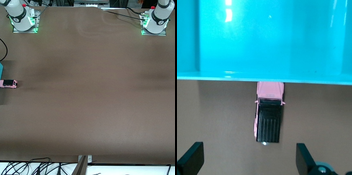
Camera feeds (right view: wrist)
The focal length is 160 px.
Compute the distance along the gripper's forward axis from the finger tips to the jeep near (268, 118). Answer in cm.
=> To be level with the jeep near (268, 118), the gripper must still advance 14.6 cm.
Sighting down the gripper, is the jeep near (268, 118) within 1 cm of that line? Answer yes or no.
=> No
